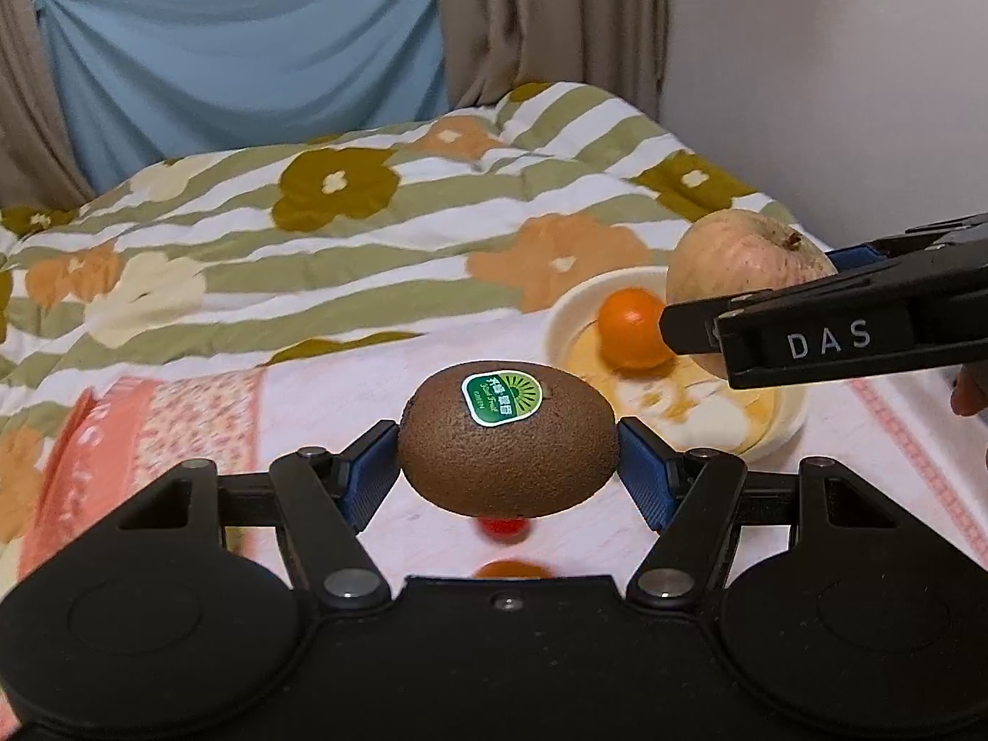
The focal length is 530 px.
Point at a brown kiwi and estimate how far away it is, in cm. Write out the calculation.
Pixel: (507, 438)
Endpoints: (398, 442), (617, 436)
Size in pixels = √((617 - 398)² + (442 - 436)²) = 219 px
Physical size ≈ 5.7 cm
Distance = focal length × physical size / size in pixels = 530 × 5.7 / 219 = 13.8 cm
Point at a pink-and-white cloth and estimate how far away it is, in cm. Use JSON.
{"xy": [318, 385], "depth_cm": 38.6}
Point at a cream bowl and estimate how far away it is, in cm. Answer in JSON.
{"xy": [572, 307], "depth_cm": 40.6}
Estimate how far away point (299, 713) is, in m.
0.039
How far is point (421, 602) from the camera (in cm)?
5.9
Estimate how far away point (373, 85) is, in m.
1.408
